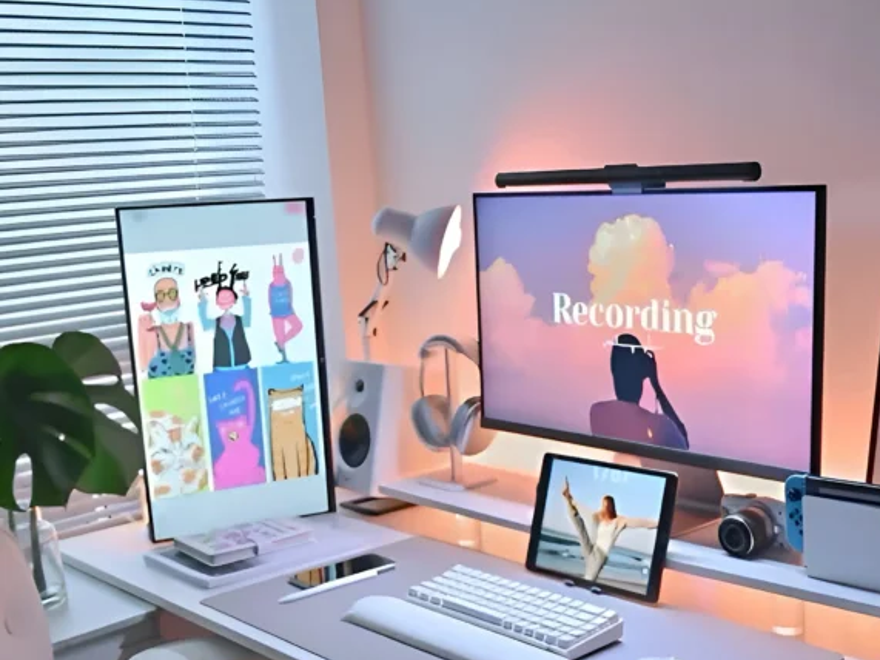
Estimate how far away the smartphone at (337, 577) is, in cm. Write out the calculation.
Opposite edges: (283, 596), (394, 563)
True size across the view ~ 17.8 cm
Apparent size = sqrt((394 - 283)**2 + (596 - 563)**2) = 116 px
Focal length ~ 1210 px
Depth = focal length * true size / apparent size = 1210 * 17.8 / 116 = 185.7 cm
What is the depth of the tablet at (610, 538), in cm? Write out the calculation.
Opposite edges: (532, 516), (669, 540)
True size across the view ~ 20.2 cm
Apparent size = sqrt((669 - 532)**2 + (540 - 516)**2) = 139 px
Depth = focal length * true size / apparent size = 1210 * 20.2 / 139 = 175.8 cm
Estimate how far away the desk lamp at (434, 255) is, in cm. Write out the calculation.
Opposite edges: (390, 207), (368, 357)
True size across the view ~ 26.5 cm
Apparent size = sqrt((390 - 368)**2 + (357 - 207)**2) = 152 px
Depth = focal length * true size / apparent size = 1210 * 26.5 / 152 = 211.0 cm
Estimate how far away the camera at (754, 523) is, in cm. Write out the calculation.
Opposite edges: (717, 528), (783, 528)
True size across the view ~ 9.0 cm
Apparent size = 783 - 717 = 66 px
Depth = focal length * true size / apparent size = 1210 * 9.0 / 66 = 165.0 cm
